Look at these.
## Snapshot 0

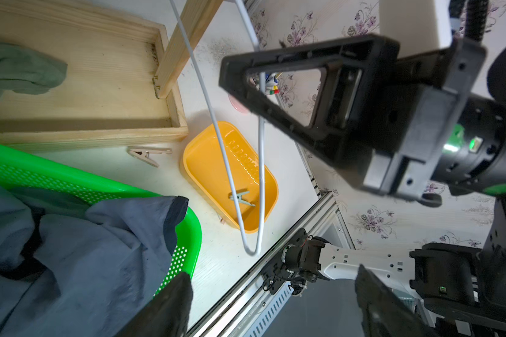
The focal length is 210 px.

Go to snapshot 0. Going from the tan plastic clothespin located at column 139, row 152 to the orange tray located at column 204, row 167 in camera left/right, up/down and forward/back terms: 10 cm to the right, 3 cm down and 8 cm forward.
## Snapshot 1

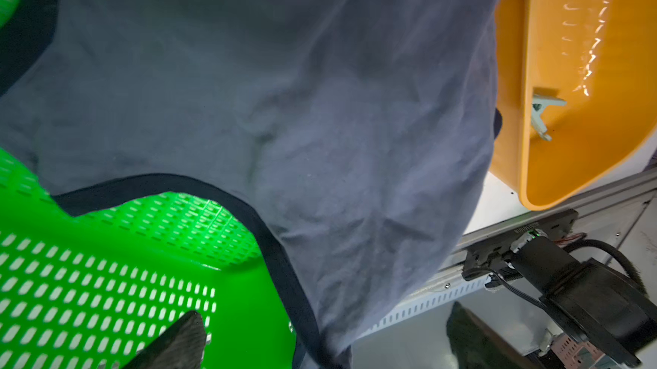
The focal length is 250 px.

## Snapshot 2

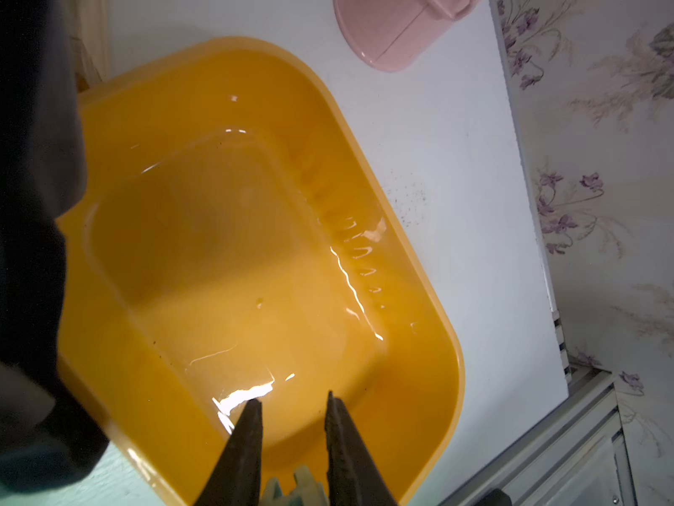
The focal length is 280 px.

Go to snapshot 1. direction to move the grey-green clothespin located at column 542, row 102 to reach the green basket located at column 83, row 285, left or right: left
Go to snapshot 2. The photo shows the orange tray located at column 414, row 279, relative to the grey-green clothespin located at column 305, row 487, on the right.
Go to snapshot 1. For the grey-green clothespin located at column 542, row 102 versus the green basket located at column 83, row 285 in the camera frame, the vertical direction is up.
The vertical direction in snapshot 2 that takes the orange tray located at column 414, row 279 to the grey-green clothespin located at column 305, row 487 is down.
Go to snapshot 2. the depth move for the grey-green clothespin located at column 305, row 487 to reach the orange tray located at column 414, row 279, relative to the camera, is farther
